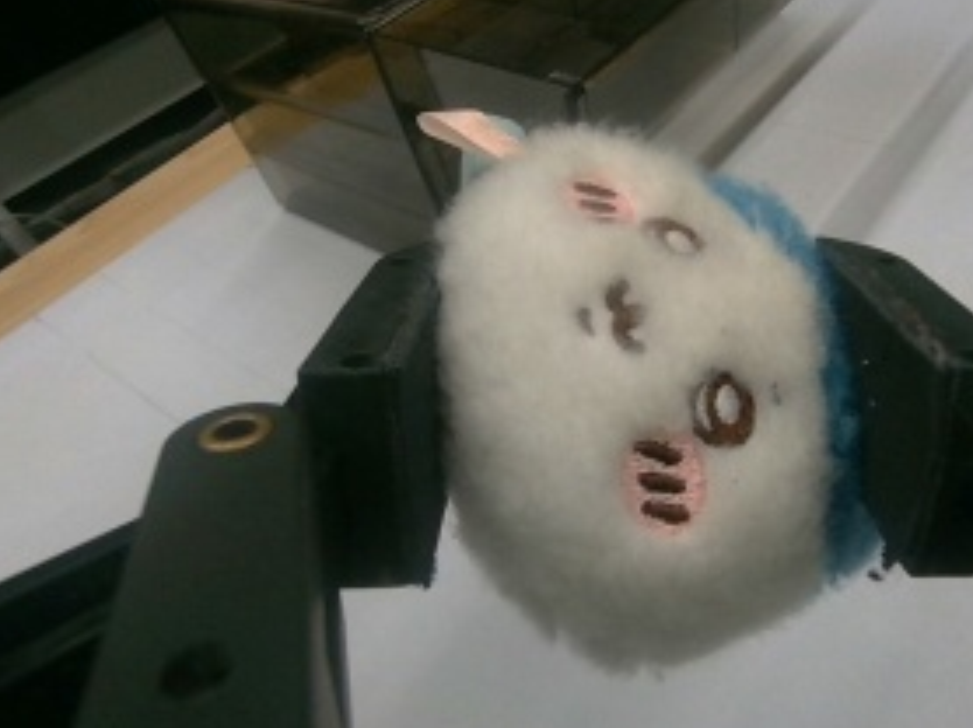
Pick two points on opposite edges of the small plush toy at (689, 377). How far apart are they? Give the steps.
Real span ≈ 4.9 cm
Edges: (447, 398), (845, 365)
Span in the image = sqrt((845 - 447)^2 + (398 - 365)^2) = 399 px
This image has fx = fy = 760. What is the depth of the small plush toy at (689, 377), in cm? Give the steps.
Distance from the camera = focal length * real span / span in the image = 760 * 4.9 / 399 = 9.3 cm
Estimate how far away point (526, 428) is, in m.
0.09
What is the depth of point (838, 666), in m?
0.18
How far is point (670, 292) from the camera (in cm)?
8.9
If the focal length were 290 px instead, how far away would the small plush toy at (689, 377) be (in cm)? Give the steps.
Distance from the camera = focal length * real span / span in the image = 290 * 4.9 / 399 = 3.6 cm
